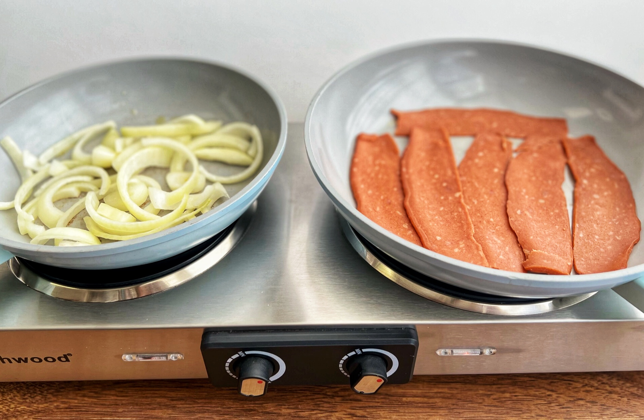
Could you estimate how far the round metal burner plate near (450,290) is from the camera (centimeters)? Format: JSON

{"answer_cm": 41.7}

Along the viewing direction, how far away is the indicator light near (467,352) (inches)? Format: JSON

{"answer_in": 16.6}

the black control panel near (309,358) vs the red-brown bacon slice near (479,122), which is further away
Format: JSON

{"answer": "red-brown bacon slice"}

